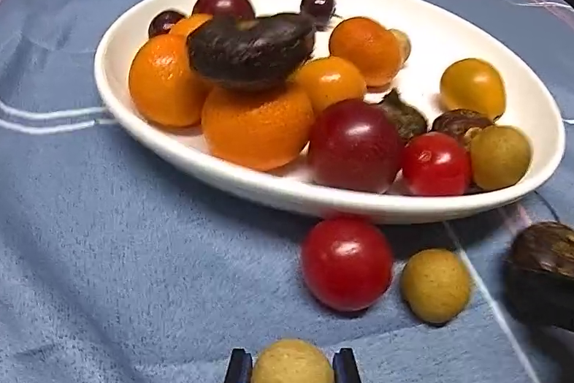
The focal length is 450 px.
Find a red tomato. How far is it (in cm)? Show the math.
Position in the image: (345, 253)
Edges: (346, 217), (346, 311)
Size in the image = 311 − 217 = 94 px
Actual size ≈ 3.1 cm
Depth = focal length × actual size / size in the image = 450 × 3.1 / 94 = 14.8 cm
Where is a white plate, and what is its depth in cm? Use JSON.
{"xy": [442, 39], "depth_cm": 28.3}
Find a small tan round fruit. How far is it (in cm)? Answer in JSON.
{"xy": [499, 150], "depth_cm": 15.6}
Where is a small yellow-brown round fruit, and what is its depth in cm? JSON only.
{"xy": [292, 381], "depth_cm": 10.8}
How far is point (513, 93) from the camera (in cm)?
24.3
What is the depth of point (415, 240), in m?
0.183
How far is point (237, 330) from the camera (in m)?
0.148
